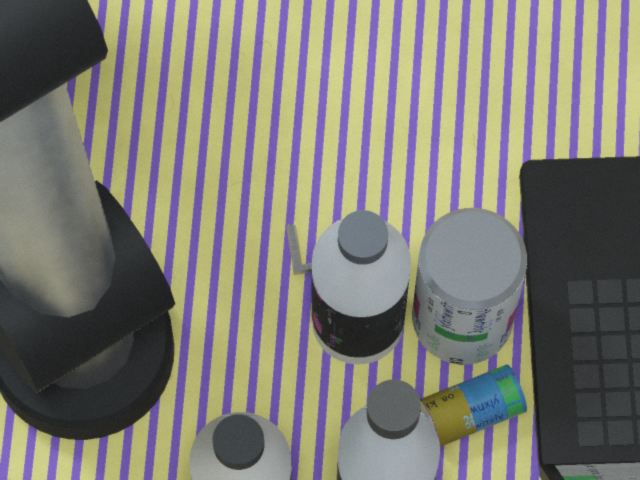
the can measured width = 0.06 metres
